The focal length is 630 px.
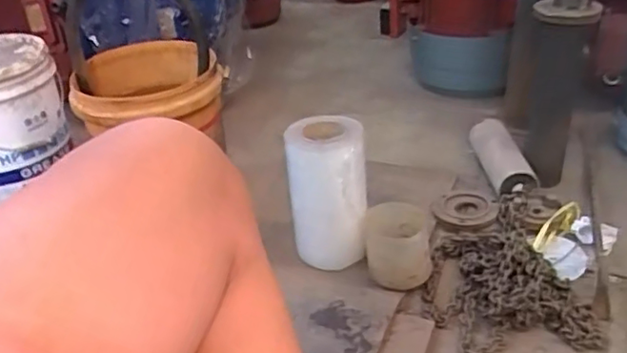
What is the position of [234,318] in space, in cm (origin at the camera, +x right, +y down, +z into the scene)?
(-5.7, 10.3, 45.7)

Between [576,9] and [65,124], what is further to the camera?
[65,124]

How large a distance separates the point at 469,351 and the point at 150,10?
1109 mm

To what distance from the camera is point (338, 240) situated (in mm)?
1129

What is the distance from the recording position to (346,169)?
104.1cm

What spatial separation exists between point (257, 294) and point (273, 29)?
6.853ft

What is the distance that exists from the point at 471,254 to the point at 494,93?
0.69m

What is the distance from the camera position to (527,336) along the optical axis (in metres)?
0.96

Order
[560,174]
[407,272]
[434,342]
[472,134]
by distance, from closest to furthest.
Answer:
[434,342]
[407,272]
[560,174]
[472,134]

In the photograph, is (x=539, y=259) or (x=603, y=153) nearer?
(x=539, y=259)

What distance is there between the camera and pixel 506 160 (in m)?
1.29

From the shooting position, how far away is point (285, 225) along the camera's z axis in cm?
126.0

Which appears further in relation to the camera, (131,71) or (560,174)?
(131,71)

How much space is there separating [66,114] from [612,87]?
1242mm

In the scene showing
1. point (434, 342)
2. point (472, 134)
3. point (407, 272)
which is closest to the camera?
point (434, 342)

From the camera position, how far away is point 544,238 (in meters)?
1.15

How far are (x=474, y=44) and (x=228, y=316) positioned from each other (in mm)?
1280

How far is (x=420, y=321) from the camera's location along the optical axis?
39.78 inches

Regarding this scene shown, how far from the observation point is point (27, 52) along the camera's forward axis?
1.42 metres

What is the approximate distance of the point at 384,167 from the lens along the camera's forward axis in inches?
57.16

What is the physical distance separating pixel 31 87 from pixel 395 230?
855 millimetres

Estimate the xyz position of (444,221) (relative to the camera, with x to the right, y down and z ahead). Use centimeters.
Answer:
(25.1, 8.7, 119.7)

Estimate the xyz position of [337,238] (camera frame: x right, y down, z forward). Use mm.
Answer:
(44, 112, 1126)
